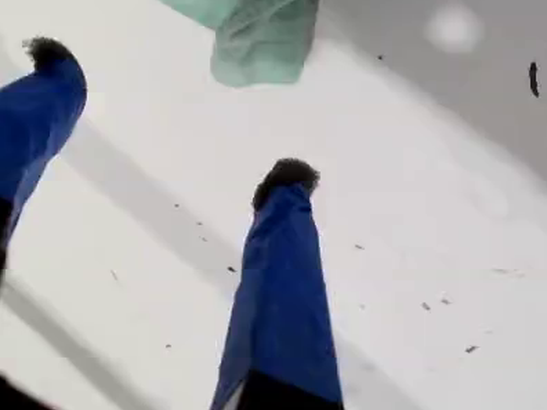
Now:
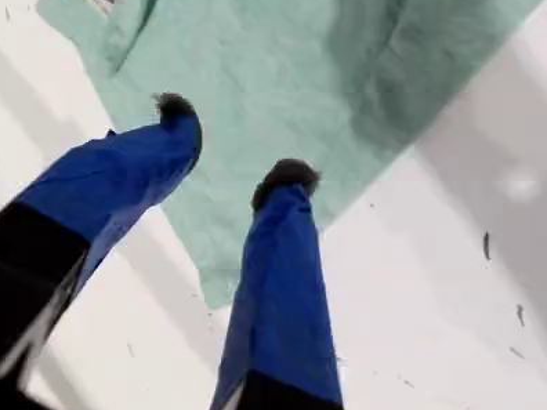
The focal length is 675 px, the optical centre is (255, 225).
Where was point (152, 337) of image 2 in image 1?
[136, 257]
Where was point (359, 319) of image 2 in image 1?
[373, 195]
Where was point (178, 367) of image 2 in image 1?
[172, 285]
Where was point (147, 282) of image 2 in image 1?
[115, 197]
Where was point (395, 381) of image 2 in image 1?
[426, 259]
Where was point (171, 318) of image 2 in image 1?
[152, 232]
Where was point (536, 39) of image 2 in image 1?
out of view
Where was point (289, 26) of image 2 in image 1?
out of view
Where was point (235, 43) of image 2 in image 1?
out of view
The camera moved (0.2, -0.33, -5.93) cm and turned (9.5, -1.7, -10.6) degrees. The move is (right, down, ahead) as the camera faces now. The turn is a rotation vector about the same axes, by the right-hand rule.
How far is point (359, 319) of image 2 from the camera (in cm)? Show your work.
Same point in image 1: (373, 195)
Lens distortion: small
With the camera's turn undone = (373, 195) rotated by (-9.5, 1.7, 10.6) degrees = (388, 331)
Shift in x = 388 - 359 = 29 px
Pixels from centre = 388 - 255 = 133 px
Depth = (focal length × move right - pixels from centre × move ahead) / shift = (675 × 0.2 - 133 × (-5.93)) / 29 = (135 - (-788.69)) / 29 = 923.69 / 29 = 31.9 cm
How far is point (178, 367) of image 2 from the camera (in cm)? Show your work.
Same point in image 1: (172, 285)
Lens distortion: small
With the camera's turn undone = (172, 285) rotated by (-9.5, 1.7, 10.6) degrees = (170, 384)
Shift in y = 384 - 367 = 17 px
Pixels from centre = 384 - 225 = 159 px
Depth = (focal length × move down - pixels from centre × move ahead) / shift = (675 × (-0.33) - 159 × (-5.93)) / 17 = (-222.75 - (-942.87)) / 17 = 720.12 / 17 = 42.4 cm
